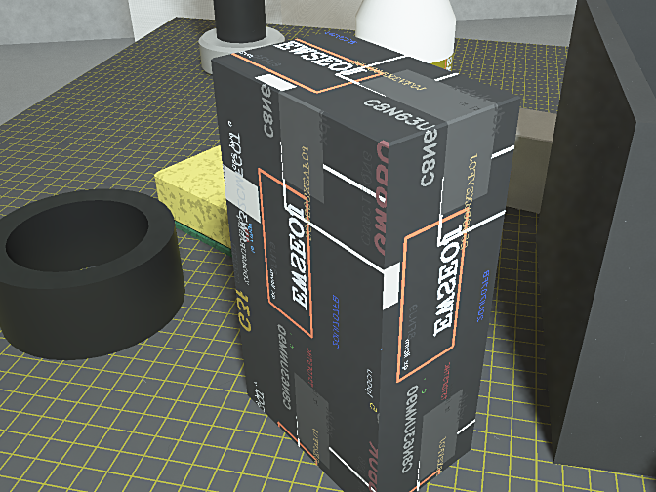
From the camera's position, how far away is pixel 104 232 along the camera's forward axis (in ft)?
1.469

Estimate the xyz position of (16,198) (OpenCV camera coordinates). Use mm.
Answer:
(-233, -35, 537)

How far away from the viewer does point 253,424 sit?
0.344m

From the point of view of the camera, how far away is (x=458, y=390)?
29.2cm

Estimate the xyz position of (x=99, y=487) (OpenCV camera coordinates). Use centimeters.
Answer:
(-10.1, 10.7, 31.5)

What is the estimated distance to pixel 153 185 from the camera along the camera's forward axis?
55.1 centimetres

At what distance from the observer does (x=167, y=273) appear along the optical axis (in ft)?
1.308

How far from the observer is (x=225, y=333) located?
402 mm

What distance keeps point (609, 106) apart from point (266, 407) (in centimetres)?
21.0

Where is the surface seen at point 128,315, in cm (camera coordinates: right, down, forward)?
(-10.7, 3.8, 38.3)

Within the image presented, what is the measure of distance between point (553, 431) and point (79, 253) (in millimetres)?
304

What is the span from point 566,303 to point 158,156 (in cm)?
38.4

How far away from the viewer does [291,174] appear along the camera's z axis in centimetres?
24.7

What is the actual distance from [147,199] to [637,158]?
0.296 m

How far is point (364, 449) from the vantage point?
0.912ft

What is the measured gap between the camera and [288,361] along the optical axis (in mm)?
305
